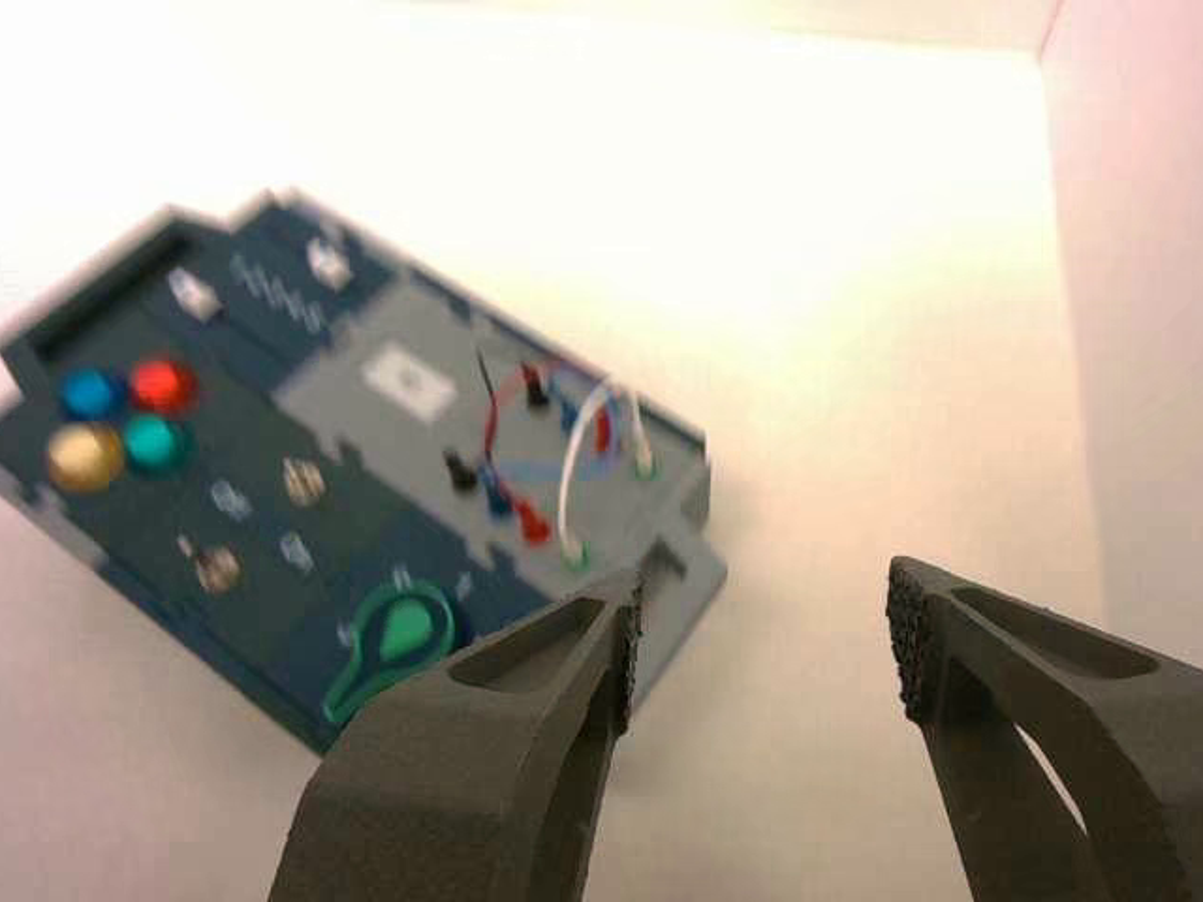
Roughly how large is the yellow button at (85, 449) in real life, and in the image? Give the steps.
Real size ≈ 3.4 cm
Edge pixels: (85, 425), (85, 493)
Apparent size = 493 - 425 = 68 px
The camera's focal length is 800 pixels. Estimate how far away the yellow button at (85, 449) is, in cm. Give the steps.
Depth = focal length × real size / apparent size = 800 × 3.4 / 68 = 40.0 cm
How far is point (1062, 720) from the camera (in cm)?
8.5
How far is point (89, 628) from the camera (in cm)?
44.5
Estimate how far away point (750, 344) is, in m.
0.54
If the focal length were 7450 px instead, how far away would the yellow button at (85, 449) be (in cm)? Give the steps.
Depth = focal length × real size / apparent size = 7450 × 3.4 / 68 = 372.5 cm
